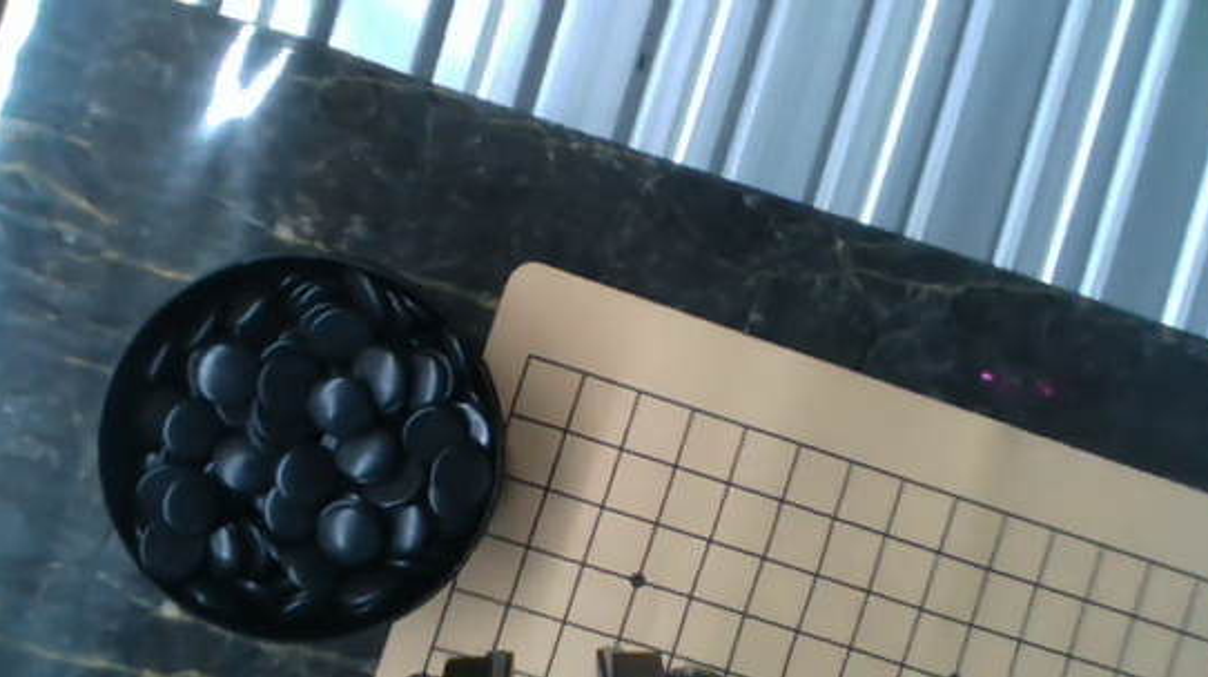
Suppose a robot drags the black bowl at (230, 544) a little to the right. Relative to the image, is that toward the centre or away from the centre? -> Toward the centre
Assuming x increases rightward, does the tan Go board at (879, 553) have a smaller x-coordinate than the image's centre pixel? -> No
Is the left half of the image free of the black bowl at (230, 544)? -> No
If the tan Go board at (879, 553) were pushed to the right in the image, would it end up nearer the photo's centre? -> No
